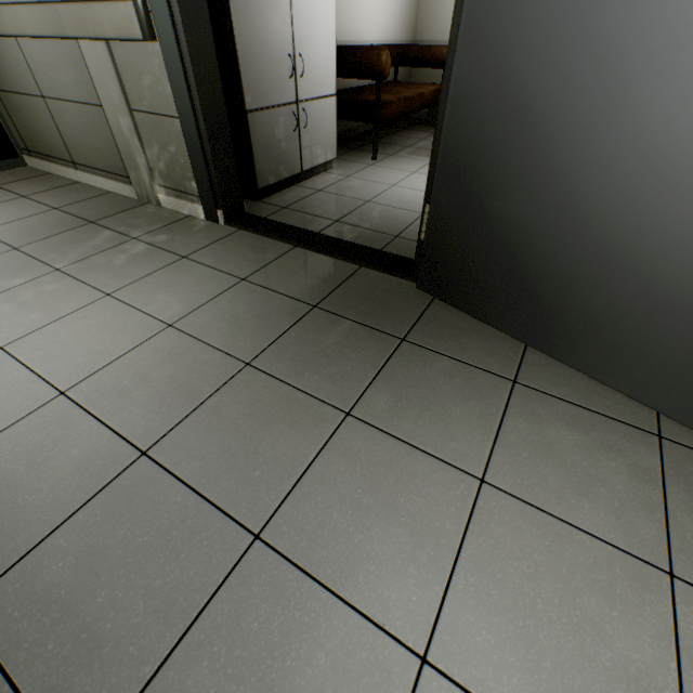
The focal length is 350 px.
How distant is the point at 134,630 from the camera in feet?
2.69

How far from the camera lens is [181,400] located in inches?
52.7

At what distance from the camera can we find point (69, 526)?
99cm

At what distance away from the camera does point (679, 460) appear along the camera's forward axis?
1171 millimetres

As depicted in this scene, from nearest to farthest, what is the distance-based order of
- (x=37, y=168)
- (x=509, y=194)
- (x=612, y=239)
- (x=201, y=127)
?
(x=612, y=239) < (x=509, y=194) < (x=201, y=127) < (x=37, y=168)

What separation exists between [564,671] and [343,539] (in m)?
0.57

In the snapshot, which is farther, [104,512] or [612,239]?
[612,239]

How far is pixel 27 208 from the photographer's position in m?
2.75

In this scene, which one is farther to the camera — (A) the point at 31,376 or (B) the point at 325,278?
(B) the point at 325,278

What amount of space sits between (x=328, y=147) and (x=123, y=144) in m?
1.75

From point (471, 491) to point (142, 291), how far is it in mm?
1864

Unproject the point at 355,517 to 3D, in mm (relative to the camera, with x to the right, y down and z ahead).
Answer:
(27, 503, 1021)

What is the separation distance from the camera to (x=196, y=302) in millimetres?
1820

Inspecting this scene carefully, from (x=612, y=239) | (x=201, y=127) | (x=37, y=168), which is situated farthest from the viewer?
(x=37, y=168)

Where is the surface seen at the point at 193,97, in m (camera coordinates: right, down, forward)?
(-0.91, -1.48, 2.07)

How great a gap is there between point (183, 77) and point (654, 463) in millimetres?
2890

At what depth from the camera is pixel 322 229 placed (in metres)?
2.53

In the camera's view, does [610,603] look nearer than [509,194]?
Yes

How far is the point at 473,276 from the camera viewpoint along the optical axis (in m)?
1.59

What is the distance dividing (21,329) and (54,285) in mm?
398

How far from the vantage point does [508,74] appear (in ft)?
3.78

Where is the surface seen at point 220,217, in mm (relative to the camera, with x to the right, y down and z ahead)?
(-919, -942, 2523)

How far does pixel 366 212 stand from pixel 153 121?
5.24ft
